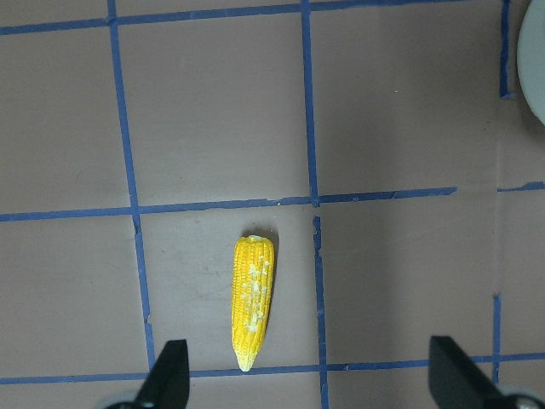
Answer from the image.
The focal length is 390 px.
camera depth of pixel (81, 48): 48.6 cm.
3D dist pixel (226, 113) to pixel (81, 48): 19.5 cm.
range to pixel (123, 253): 52.6 cm.
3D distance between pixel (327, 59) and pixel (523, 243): 34.9 cm.
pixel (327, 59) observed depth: 48.3 cm.
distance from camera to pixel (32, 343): 54.9 cm.
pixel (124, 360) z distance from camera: 55.1 cm.
